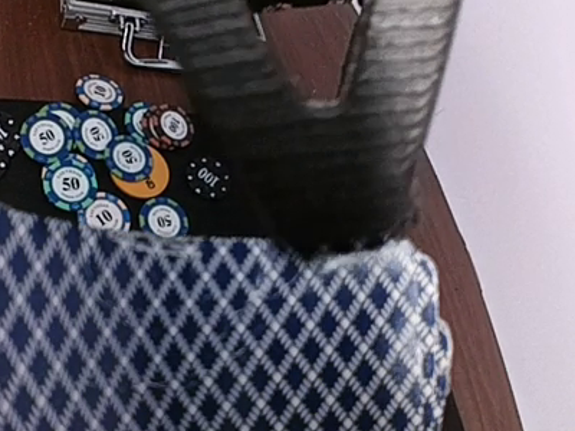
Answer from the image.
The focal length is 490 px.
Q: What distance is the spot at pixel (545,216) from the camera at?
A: 55.0 centimetres
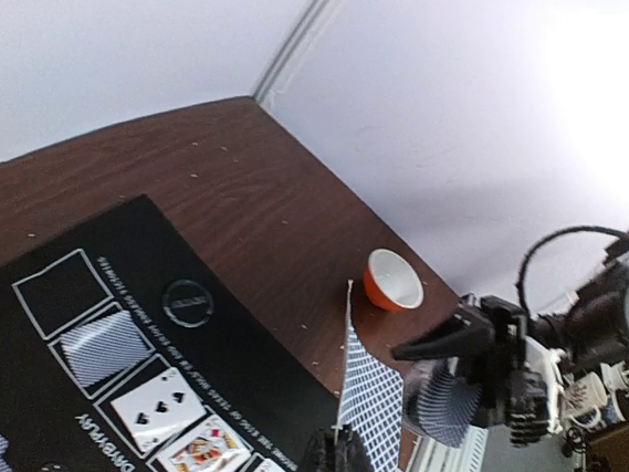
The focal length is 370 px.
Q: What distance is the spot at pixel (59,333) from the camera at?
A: 31.5 centimetres
